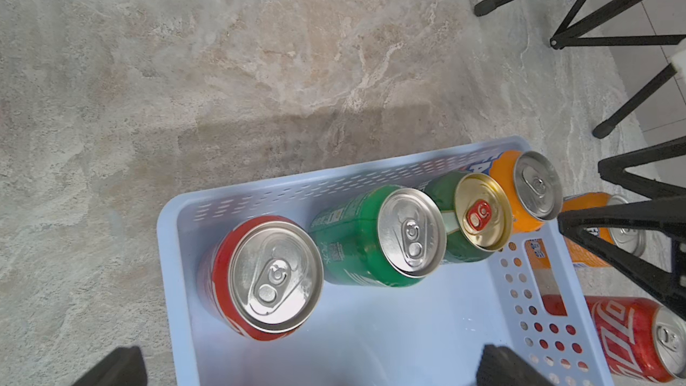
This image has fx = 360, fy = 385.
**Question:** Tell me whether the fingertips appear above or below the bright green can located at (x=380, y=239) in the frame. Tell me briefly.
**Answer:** The fingertips appear below the bright green can located at (x=380, y=239) in the frame.

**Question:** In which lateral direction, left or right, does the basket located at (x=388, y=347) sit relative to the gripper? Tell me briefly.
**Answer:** Right, that's it.

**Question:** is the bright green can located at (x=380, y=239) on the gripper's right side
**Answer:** Yes

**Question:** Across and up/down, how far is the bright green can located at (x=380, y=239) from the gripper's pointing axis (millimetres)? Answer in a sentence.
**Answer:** It's 41 millimetres right and 57 millimetres down in the gripper's frame.

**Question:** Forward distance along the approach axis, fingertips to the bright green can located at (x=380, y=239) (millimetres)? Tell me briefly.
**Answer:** Roughly 113 millimetres ahead of the tips.

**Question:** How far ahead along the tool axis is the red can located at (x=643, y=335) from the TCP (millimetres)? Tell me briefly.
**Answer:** 138 millimetres more.

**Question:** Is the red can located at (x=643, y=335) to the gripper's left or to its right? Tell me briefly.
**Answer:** Looks like right.

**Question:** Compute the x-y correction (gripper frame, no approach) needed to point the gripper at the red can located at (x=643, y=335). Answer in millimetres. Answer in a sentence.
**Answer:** The in-plane displacement from the gripper axis to the red can located at (x=643, y=335) amounts to 270 millimetres right and 170 millimetres down.

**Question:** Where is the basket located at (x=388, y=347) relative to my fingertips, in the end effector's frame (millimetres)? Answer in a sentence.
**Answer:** The TCP reaches the basket located at (x=388, y=347) after a tool-frame translation of 66 millimetres right, 200 millimetres down and 151 millimetres forward.

